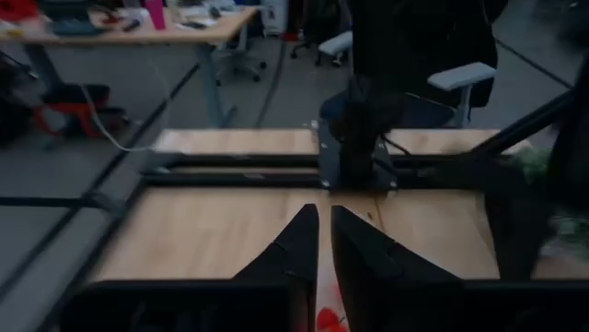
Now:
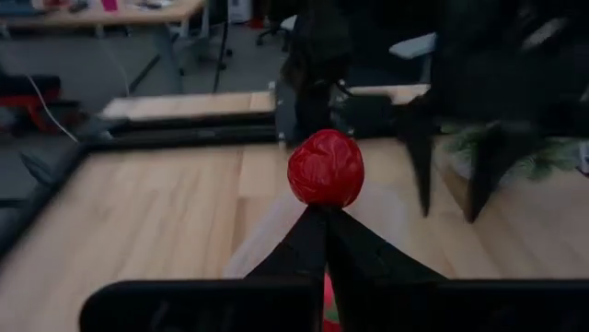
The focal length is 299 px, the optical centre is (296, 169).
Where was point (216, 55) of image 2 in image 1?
[251, 68]
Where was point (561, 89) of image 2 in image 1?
moved
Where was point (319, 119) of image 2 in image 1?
[362, 169]
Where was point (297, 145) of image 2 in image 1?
[340, 192]
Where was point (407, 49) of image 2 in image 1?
[447, 79]
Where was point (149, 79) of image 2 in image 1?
[188, 88]
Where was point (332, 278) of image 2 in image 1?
on the gripper
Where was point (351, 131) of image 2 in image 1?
[393, 183]
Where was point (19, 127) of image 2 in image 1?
[69, 132]
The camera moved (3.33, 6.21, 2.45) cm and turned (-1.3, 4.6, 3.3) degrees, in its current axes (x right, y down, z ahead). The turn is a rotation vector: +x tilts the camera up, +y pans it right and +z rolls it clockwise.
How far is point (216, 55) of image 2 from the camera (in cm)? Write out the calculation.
In image 1: (251, 68)
Lens distortion: small
With the camera's turn undone = (251, 68) rotated by (1.3, -4.6, -3.3) degrees = (220, 62)
Shift in y = 62 - 55 = 7 px, too small to triangulate
Depth by eye ≈ 307.4 cm
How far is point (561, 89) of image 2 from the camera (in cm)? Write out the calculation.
In image 1: it moved, so can't triangulate
Depth by eye ≈ 16.2 cm
